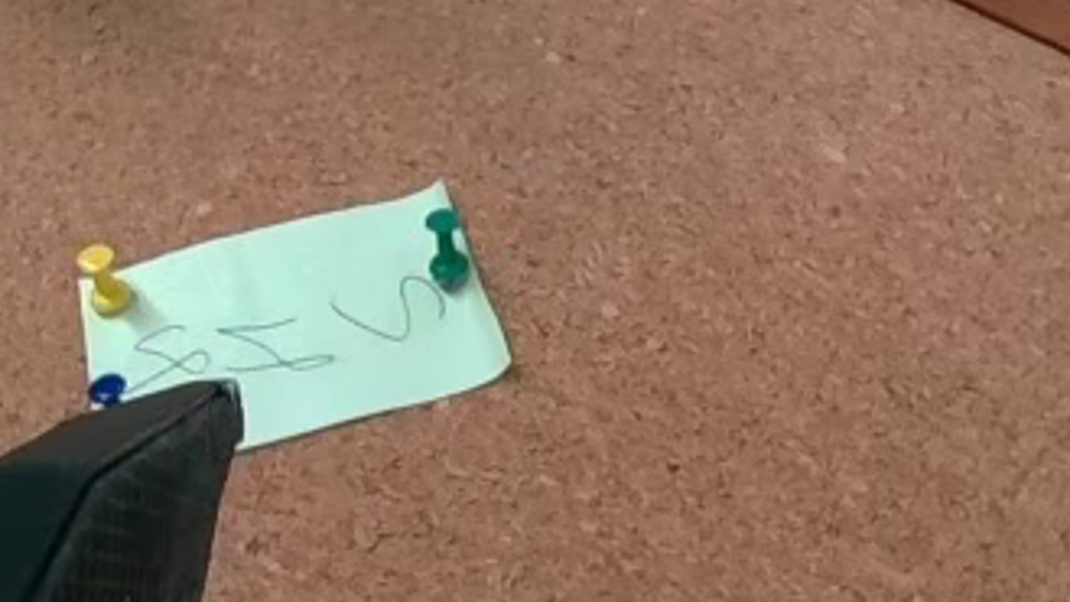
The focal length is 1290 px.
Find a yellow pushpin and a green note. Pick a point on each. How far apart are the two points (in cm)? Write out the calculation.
Yellow pushpin: pixel (95, 261), depth ≈ 23.7 cm
Green note: pixel (320, 310), depth ≈ 24.4 cm
Offset across the image ≈ 4.2 cm
Depth offset = 24.4 − 23.7 = 0.7 cm
Distance = √(offset across the image² + depth offset²) = √(4.2² + 0.7²) = 4.3 cm
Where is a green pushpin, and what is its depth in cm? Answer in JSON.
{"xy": [450, 268], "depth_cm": 24.3}
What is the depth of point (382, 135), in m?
0.275
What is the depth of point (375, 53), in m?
0.294
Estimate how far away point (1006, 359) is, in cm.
23.3
